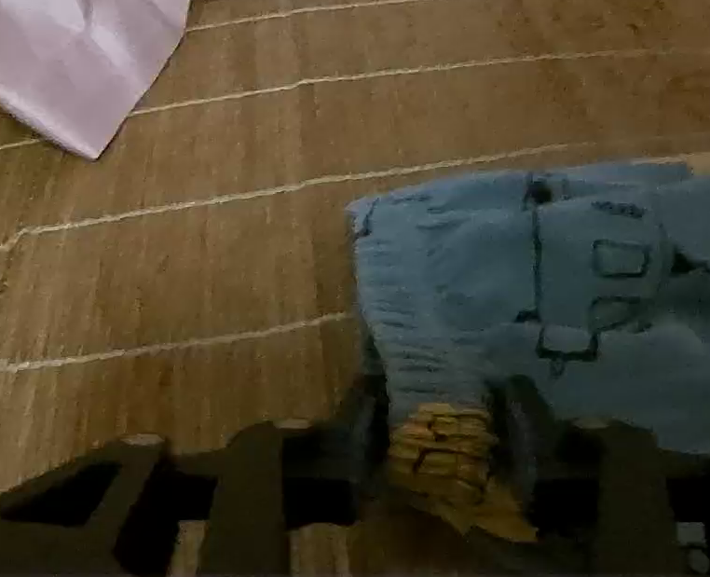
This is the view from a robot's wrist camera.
### Is it more than 20 centimetres from the camera to the surface at (629, 67)?
yes

### For this image, determine the depth of the surface at (529, 470). No need to be exact. Say it as you would aloud.
ten centimetres

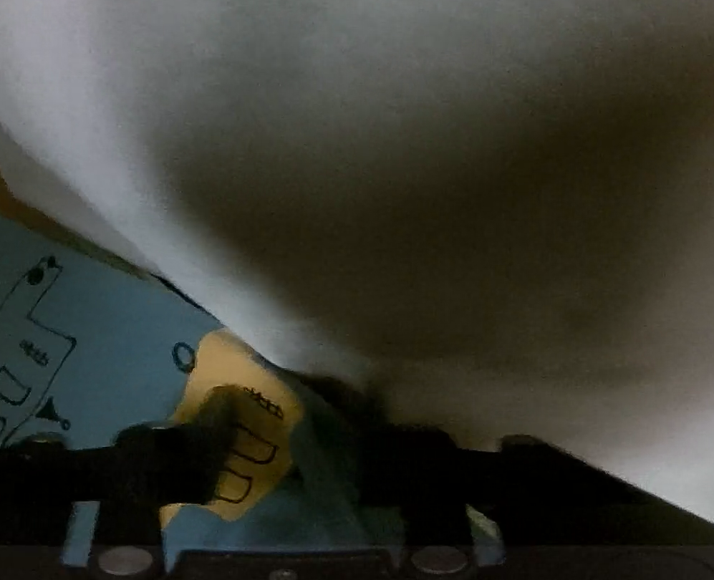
### Is it more than 7 centimetres from the camera to the surface at (311, 376)?
yes

### For this image, determine the depth of the surface at (192, 523). No need to be exact. Say it as you would aloud.
fourteen centimetres

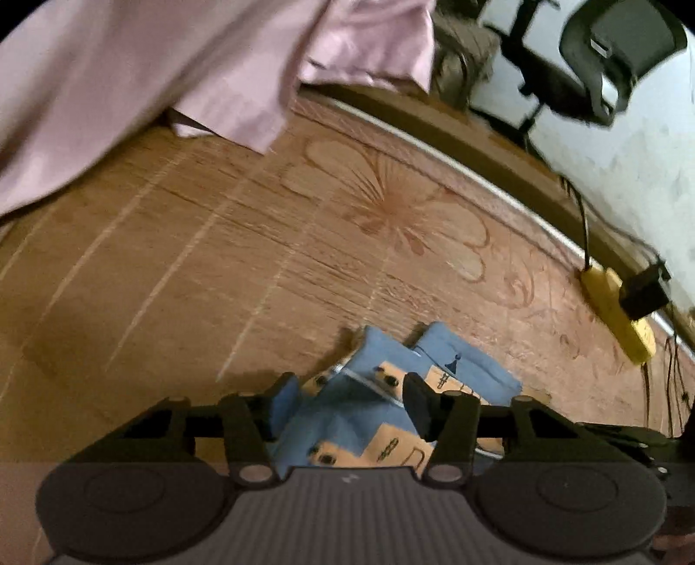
### Is it more than 20 centimetres from the camera to the surface at (592, 319)?
yes

### For this image, determine the depth of the surface at (501, 307). No need to be exact. Say it as you would aloud.
twenty-four centimetres

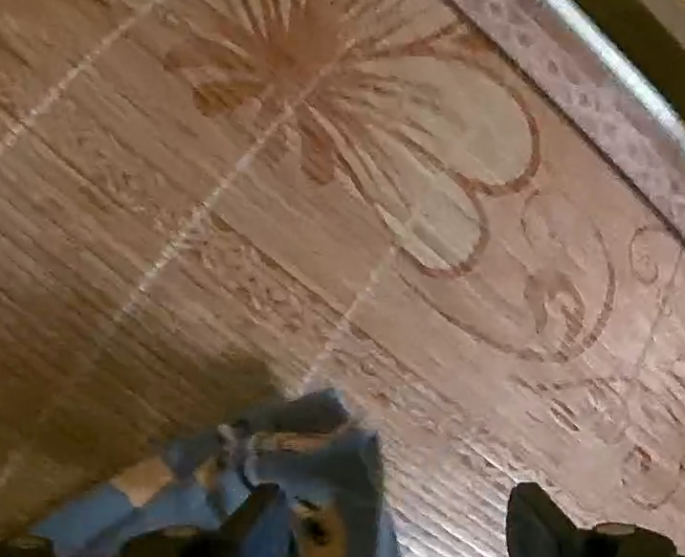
### Is it more than 65 centimetres from the camera to the surface at (644, 389)?
no

### For this image, determine the depth of the surface at (4, 77). No need to be exact. Say it as you would aloud.
nineteen centimetres

